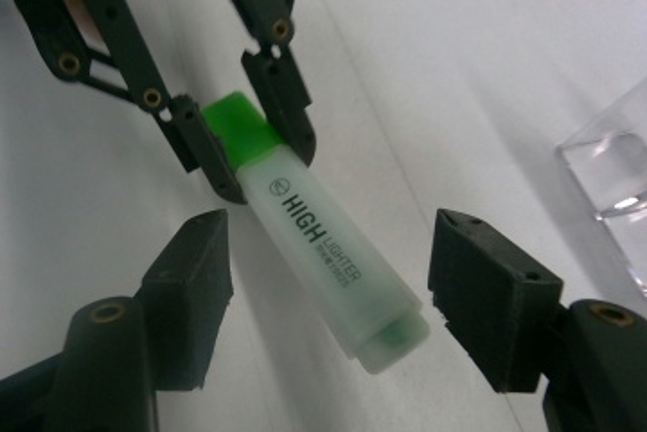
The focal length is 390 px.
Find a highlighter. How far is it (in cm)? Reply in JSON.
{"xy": [319, 243], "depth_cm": 12.3}
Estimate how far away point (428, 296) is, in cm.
17.0
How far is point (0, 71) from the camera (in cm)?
18.9
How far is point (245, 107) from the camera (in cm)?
16.1
